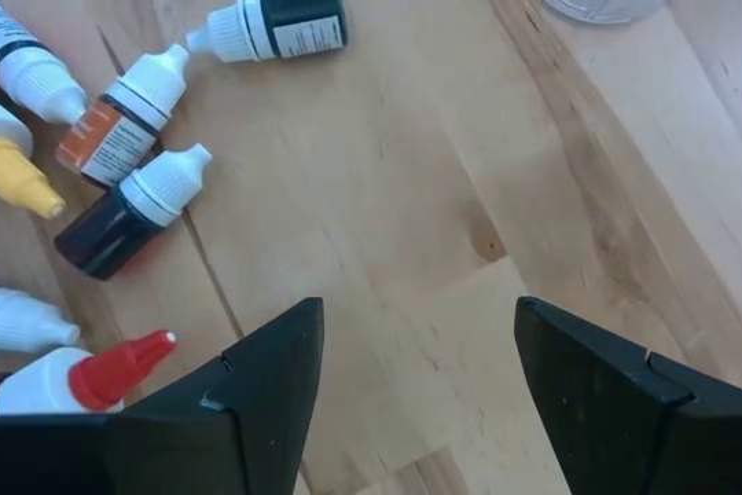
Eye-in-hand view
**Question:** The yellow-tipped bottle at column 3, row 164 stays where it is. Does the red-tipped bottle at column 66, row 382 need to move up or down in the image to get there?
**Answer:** up

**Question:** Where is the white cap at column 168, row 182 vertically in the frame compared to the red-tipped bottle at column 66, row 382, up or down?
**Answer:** up

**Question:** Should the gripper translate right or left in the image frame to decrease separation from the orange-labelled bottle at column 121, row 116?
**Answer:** left

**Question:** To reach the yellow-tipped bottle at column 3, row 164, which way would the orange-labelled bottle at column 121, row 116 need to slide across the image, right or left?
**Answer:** left

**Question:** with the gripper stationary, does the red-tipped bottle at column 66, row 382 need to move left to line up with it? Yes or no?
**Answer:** no

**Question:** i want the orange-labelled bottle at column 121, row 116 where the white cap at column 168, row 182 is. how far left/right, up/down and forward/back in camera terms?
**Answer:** 1.3 cm right / 1.9 cm down / 0.2 cm forward

